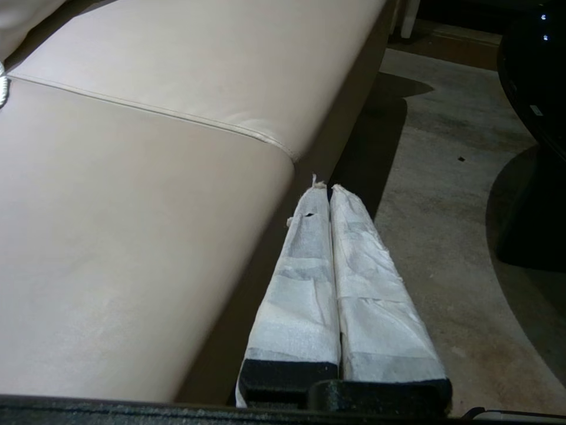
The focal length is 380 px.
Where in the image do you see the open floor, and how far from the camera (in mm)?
(433, 195), 1021 mm

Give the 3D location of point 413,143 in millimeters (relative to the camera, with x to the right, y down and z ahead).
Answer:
(402, -211, 1163)

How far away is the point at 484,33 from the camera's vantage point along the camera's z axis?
166.0cm

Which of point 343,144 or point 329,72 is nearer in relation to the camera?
point 329,72

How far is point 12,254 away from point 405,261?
75.2 centimetres

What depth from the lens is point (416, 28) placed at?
5.554 feet

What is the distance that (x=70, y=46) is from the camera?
640 mm

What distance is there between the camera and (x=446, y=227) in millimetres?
946

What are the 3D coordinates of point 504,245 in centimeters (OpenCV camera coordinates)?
(50.3, 7.5, 84.6)

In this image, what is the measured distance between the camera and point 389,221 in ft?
3.143

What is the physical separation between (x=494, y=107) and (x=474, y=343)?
2.934ft

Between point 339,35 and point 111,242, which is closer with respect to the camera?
point 111,242

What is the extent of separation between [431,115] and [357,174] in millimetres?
404

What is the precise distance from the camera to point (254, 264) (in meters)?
0.386

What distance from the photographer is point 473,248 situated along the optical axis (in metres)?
0.903

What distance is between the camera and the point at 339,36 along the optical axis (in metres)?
0.675

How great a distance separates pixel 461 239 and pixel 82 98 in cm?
84.5

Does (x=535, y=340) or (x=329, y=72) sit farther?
(x=535, y=340)
